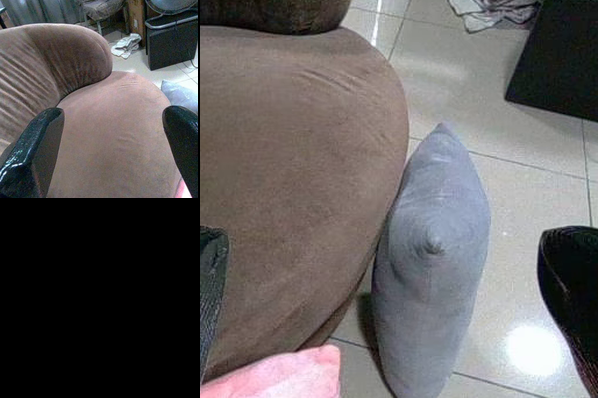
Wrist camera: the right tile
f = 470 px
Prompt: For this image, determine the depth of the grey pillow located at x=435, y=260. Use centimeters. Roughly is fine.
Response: I'd say 54 centimeters.

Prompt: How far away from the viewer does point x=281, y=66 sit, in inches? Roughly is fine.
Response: Close to 27 inches.

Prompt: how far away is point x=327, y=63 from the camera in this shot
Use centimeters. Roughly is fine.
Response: 70 centimeters from the camera.

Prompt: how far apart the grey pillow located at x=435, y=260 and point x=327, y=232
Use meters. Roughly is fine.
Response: Roughly 0.13 meters in a straight line.

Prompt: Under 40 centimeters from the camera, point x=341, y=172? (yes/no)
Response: no

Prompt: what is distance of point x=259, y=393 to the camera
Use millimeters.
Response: The camera is 437 millimeters from point x=259, y=393.

